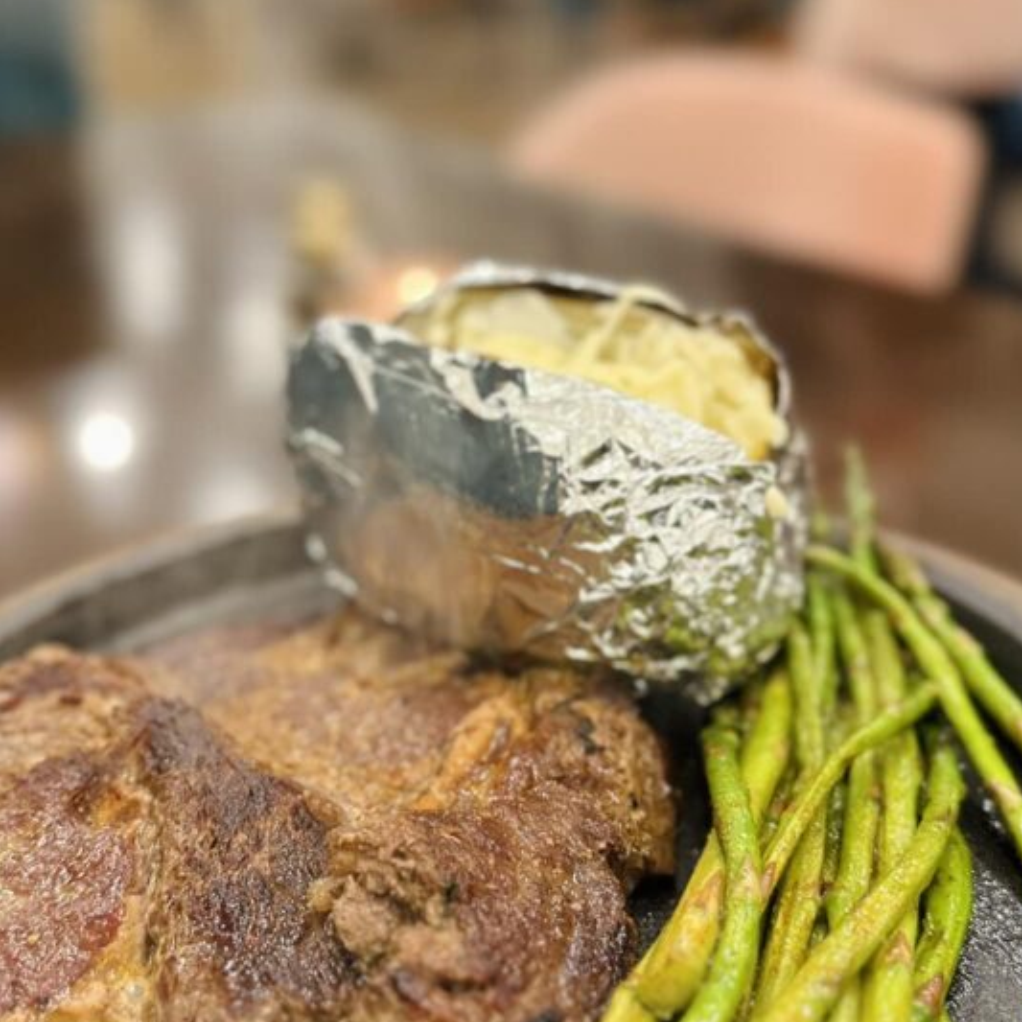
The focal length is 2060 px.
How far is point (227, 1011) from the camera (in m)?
0.40
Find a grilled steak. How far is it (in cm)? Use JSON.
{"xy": [250, 873], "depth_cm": 41.6}
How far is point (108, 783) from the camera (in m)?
0.44
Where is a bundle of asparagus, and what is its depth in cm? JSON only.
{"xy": [783, 1021], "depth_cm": 38.4}
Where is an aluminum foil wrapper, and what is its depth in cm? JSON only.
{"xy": [543, 503], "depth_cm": 45.8}
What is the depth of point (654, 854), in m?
0.44
